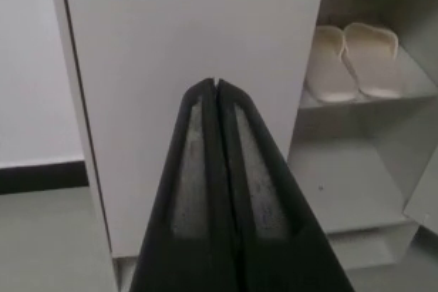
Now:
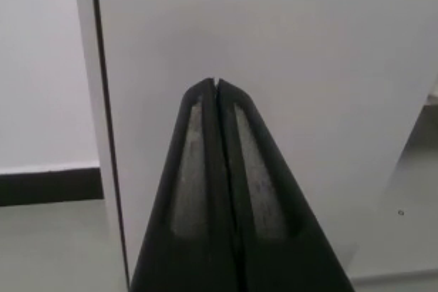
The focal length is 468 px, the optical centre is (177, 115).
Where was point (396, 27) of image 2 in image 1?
[267, 62]
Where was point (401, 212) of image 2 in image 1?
[321, 188]
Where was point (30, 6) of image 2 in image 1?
[34, 37]
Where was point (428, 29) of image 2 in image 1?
[289, 62]
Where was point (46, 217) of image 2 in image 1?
[49, 200]
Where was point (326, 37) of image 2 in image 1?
[223, 70]
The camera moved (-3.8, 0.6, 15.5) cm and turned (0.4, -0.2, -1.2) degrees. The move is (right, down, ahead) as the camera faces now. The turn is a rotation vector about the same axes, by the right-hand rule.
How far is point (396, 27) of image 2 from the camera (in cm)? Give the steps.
Match in image 1: (267, 62)
Lens distortion: small
With the camera's turn undone = (267, 62) rotated by (-0.4, 0.2, 1.2) degrees = (270, 67)
Parallax in x = 270 - 396 = -126 px
Pixels from centre = 270 - 177 = 93 px
Depth = (focal length * move right - pixels from centre * move ahead) / parallax = (468 * (-3.8) - 93 * 15.5) / (-126) = (-1778.4 - 1441.5) / (-126) = -3219.9 / (-126) = 25.6 cm
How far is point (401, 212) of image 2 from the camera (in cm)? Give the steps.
Match in image 1: (321, 188)
Lens distortion: small
With the camera's turn undone = (321, 188) rotated by (-0.4, 0.2, 1.2) degrees = (321, 194)
Parallax in x = 321 - 401 = -80 px
Pixels from centre = 321 - 177 = 144 px
Depth = (focal length * move right - pixels from centre * move ahead) / parallax = (468 * (-3.8) - 144 * 15.5) / (-80) = (-1778.4 - 2232) / (-80) = -4010.4 / (-80) = 50.1 cm
